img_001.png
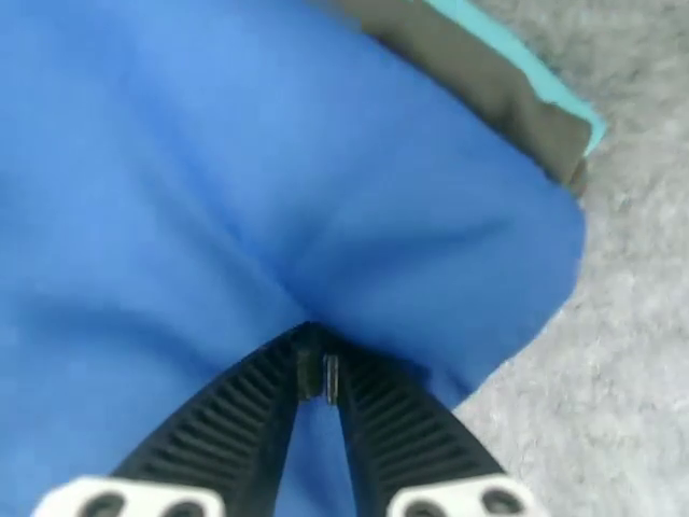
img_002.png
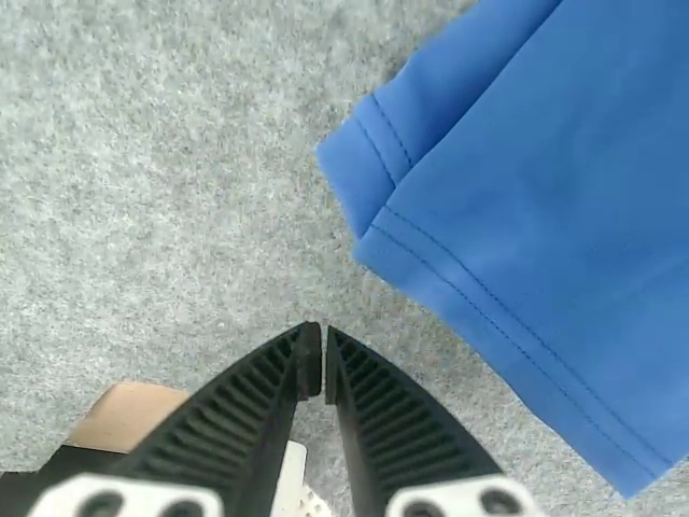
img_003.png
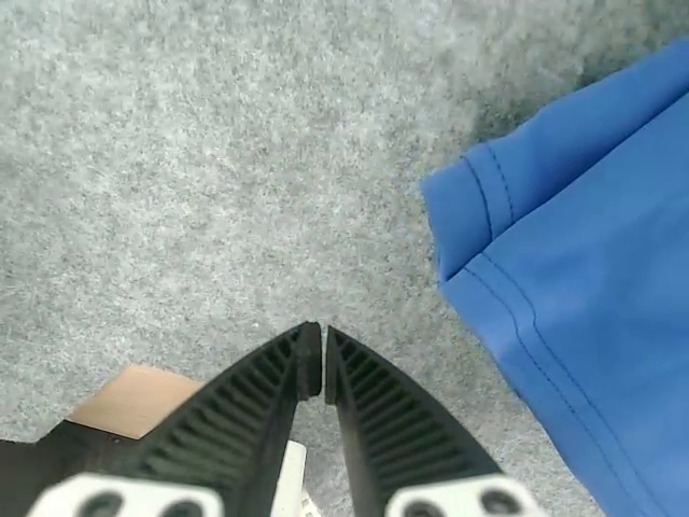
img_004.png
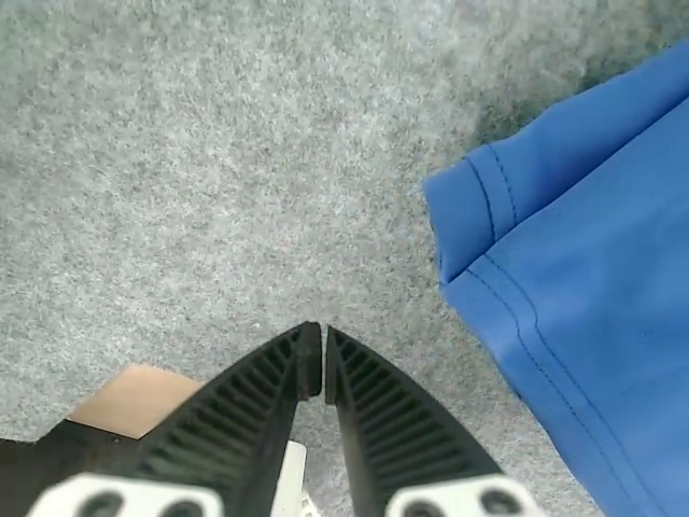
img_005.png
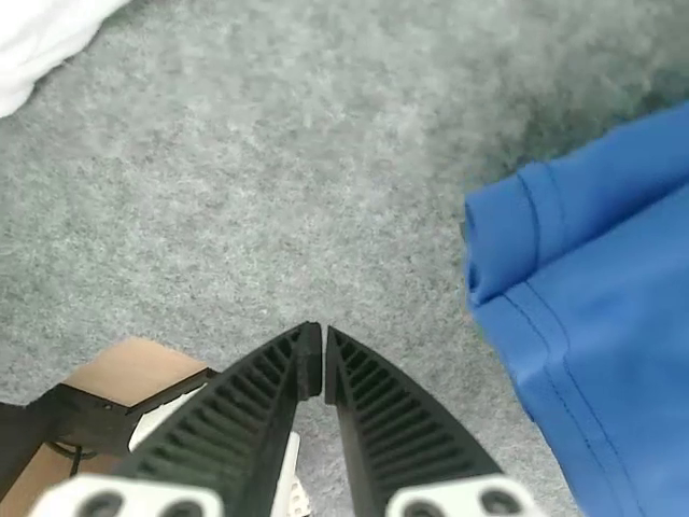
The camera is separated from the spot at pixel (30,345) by 225 millimeters.
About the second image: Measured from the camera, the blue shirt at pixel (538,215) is 158 millimeters away.
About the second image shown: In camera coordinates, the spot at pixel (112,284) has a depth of 226 millimeters.
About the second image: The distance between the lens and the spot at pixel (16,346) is 237 millimeters.
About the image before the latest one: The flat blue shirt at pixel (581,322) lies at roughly 173 millimeters from the camera.
